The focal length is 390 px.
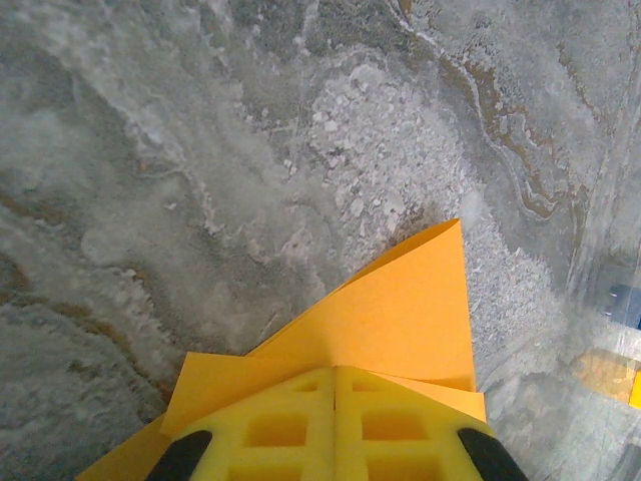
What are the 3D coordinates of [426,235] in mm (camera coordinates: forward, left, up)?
(106, -27, 1)

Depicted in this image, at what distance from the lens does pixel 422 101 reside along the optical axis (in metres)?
0.096

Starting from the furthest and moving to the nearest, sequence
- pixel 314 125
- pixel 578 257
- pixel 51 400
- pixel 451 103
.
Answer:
pixel 578 257 > pixel 451 103 > pixel 314 125 > pixel 51 400

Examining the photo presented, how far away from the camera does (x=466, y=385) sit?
13.0cm

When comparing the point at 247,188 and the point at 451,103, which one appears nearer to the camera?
the point at 247,188

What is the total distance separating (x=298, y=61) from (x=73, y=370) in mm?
64

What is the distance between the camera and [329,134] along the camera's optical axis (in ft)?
0.264

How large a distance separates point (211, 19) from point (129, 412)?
0.215ft

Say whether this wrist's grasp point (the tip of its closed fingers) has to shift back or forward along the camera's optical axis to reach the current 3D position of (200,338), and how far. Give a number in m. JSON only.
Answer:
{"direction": "back", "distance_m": 0.022}

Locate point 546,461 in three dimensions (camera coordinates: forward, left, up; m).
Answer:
(0.220, -0.125, -0.124)

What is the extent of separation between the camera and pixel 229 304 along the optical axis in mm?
73

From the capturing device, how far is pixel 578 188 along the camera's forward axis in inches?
6.74

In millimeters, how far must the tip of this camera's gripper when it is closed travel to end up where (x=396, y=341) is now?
22

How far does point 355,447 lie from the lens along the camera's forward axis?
5.8 centimetres

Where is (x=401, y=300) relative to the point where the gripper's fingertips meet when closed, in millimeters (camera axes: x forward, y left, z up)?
(9, -18, 20)

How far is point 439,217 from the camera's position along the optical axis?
11.0 cm

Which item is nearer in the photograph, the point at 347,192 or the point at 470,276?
the point at 347,192

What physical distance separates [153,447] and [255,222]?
4.3 cm

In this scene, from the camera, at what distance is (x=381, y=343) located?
9.9cm

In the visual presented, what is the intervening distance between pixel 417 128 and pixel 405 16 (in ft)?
0.082

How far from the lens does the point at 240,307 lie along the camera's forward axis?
0.075m

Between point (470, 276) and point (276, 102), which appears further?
point (470, 276)

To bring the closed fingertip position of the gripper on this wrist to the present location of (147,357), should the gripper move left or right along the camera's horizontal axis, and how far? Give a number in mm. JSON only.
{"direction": "left", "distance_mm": 31}

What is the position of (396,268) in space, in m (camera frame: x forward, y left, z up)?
(0.099, -0.018, -0.007)

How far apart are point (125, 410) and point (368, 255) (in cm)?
5.8

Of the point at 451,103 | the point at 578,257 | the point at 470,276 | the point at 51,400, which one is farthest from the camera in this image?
the point at 578,257
